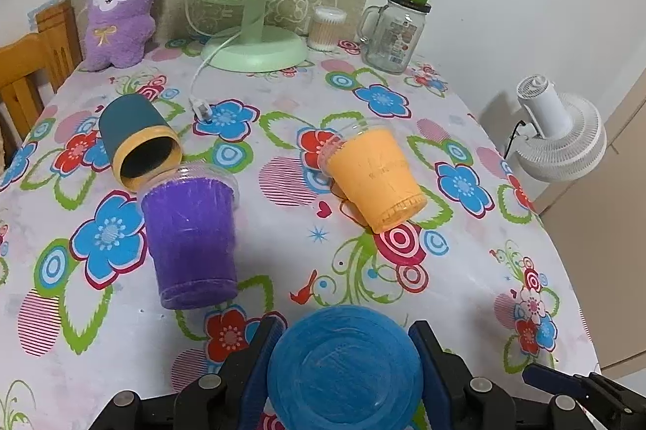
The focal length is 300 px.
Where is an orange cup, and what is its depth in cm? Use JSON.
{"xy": [364, 159], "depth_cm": 23.0}
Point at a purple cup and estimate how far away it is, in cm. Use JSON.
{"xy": [186, 203], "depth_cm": 16.5}
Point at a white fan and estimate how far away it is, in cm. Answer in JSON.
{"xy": [566, 147], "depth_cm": 56.0}
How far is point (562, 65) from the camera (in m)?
0.60
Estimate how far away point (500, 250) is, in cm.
29.6
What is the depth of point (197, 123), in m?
0.29
